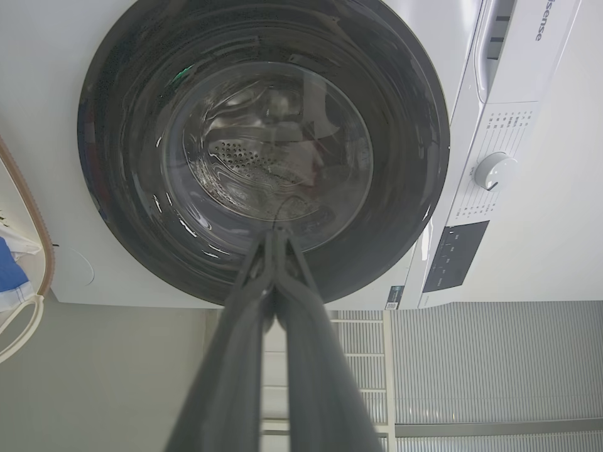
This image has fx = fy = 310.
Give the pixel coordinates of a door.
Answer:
x=127, y=207
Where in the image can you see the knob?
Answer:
x=494, y=171
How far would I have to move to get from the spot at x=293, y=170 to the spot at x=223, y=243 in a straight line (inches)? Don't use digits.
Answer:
seven inches
